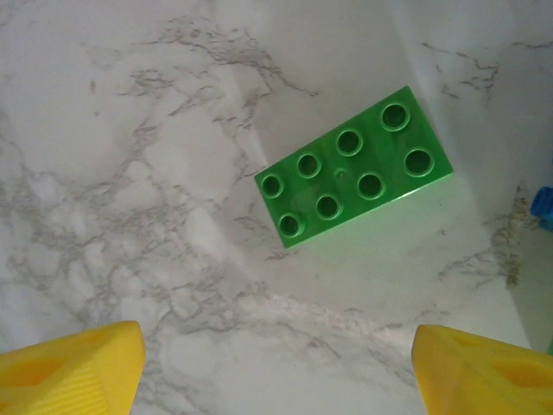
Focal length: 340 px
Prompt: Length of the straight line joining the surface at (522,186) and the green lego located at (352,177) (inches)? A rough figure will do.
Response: 2 inches

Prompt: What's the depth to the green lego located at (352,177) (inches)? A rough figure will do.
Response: 4 inches

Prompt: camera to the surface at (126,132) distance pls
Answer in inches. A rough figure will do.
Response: 7 inches

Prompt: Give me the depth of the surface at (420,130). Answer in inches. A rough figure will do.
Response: 4 inches

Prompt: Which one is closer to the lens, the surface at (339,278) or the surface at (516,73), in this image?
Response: the surface at (516,73)

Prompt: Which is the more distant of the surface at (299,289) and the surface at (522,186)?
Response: the surface at (299,289)

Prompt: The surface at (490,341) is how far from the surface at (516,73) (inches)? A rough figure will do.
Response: 3 inches

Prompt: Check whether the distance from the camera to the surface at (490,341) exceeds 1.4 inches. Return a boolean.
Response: true

